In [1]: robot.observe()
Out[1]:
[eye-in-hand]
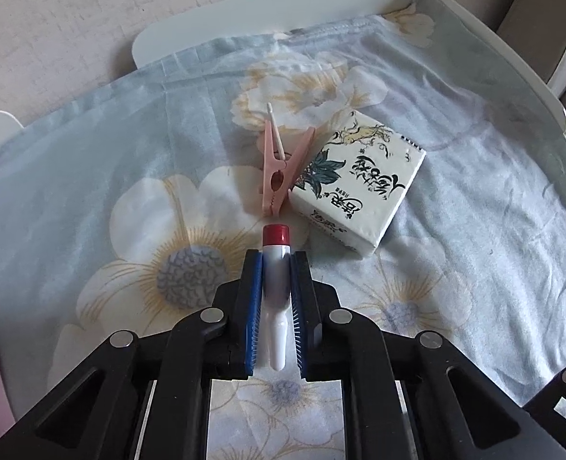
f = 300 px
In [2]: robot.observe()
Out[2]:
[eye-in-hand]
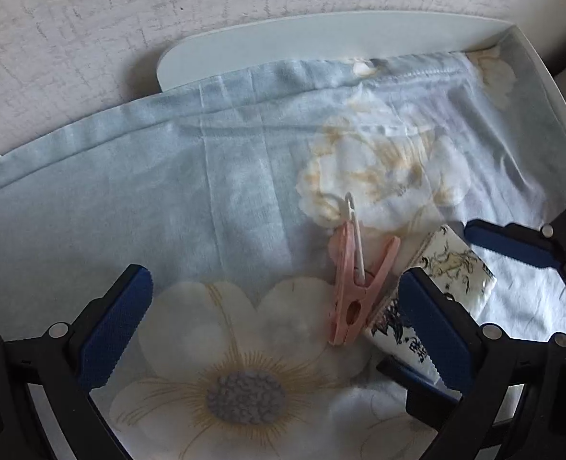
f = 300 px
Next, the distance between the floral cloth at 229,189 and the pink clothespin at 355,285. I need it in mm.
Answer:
Around 68 mm.
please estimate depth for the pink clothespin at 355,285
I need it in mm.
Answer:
Somewhere near 120 mm.
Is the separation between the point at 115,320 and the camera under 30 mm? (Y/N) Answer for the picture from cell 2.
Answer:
N.
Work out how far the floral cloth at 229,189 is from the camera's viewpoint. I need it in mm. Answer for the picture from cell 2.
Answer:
About 125 mm from the camera.
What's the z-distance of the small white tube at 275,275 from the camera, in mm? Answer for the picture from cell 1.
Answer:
It's roughly 120 mm from the lens.
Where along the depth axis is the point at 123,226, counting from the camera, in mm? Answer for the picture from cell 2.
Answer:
Roughly 120 mm.
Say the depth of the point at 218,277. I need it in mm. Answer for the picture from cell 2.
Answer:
117 mm.
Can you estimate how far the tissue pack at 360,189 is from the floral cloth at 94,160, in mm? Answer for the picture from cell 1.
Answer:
Roughly 153 mm.
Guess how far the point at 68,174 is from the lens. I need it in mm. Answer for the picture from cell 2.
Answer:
Roughly 120 mm from the viewpoint.
